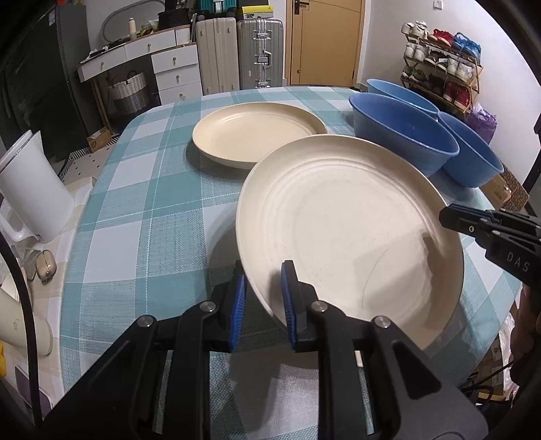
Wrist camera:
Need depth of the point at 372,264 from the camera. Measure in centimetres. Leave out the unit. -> 16.4
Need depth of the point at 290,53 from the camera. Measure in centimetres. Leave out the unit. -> 194.1
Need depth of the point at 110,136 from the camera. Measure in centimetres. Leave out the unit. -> 153.2
